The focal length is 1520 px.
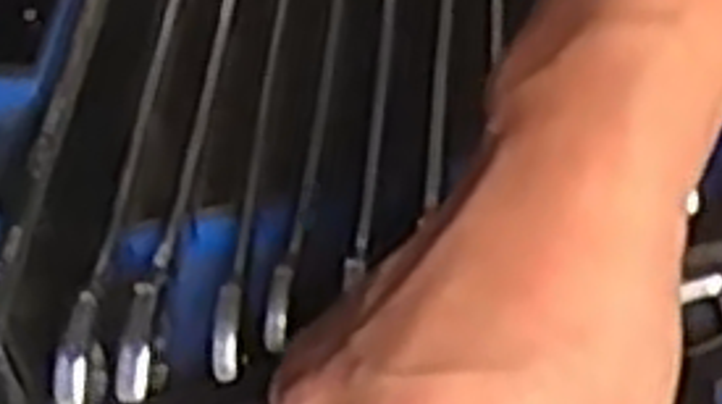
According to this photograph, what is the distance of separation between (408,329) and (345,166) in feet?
0.589

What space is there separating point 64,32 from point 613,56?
27.5 cm

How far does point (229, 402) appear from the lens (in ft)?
1.380

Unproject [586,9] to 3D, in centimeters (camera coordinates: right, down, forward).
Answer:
(4.8, -4.2, 33.4)

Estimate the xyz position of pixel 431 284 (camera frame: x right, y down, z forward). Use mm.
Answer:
(15, 17, 326)

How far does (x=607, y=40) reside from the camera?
1.069 ft

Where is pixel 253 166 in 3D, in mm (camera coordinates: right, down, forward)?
(-34, -11, 488)

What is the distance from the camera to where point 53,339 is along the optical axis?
16.60 inches

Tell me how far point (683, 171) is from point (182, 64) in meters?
0.238

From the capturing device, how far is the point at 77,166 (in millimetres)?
494

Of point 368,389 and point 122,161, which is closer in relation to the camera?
point 368,389

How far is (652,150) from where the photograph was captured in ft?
1.068

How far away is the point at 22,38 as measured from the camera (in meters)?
0.535

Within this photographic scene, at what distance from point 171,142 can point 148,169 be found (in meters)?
0.015

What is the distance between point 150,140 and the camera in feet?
1.634

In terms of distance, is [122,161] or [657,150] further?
[122,161]

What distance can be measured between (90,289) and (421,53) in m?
0.160

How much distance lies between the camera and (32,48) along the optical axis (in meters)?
0.533

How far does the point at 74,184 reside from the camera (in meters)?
0.487

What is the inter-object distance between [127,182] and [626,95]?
0.209 m
